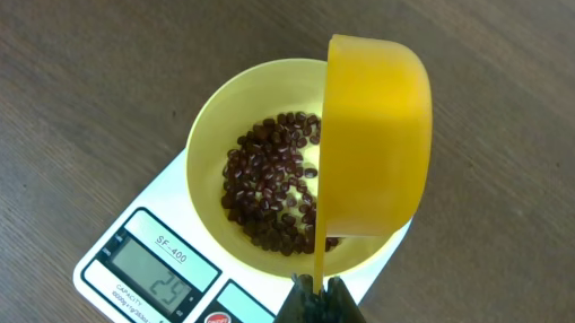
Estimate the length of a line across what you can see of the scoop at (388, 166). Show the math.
Physical size ≈ 3.1 cm
Opposite edges: (320, 163), (427, 169)
Size in the image = √((427 − 320)² + (169 − 163)²) = 107 px
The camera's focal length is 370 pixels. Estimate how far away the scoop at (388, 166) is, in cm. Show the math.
Depth = focal length × physical size ÷ size in the image = 370 × 3.1 ÷ 107 = 10.7 cm
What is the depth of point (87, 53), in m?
0.28
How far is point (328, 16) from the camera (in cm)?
32.3
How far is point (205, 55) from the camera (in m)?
0.29
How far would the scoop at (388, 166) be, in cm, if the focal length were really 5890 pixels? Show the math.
Depth = focal length × physical size ÷ size in the image = 5890 × 3.1 ÷ 107 = 170.6 cm
